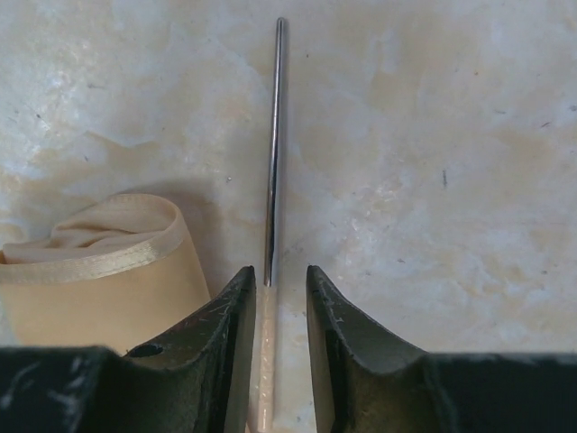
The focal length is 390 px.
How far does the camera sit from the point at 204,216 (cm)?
16.4 cm
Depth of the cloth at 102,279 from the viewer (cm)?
12.9 cm
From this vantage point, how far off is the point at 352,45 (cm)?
14.5 cm
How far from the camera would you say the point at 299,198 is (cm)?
16.2 cm
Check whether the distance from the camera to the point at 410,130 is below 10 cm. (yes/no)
no
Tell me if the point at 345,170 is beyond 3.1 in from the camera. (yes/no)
yes
